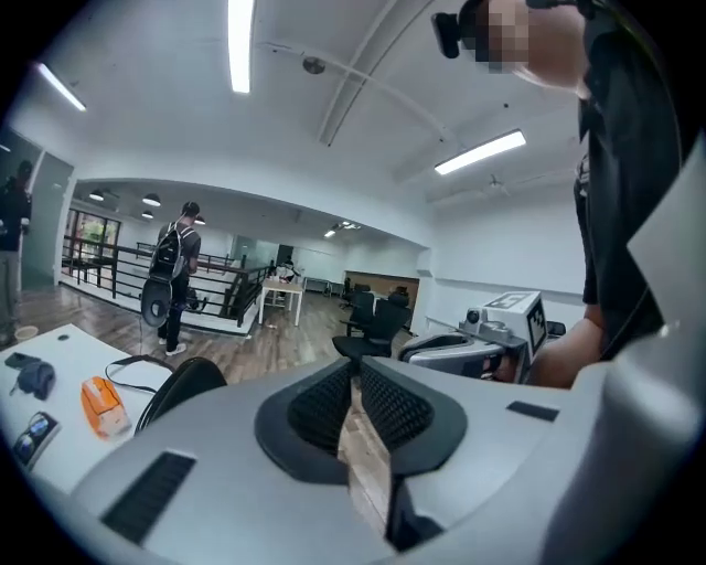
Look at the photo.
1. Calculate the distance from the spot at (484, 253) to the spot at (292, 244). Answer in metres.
4.802 m.
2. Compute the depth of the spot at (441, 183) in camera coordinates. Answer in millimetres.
2771 mm.
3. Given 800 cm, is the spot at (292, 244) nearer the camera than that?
Yep.
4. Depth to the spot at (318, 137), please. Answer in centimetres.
225.3 cm.
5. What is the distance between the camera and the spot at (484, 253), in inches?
97.6 in.
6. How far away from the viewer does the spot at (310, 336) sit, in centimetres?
281.9 cm.
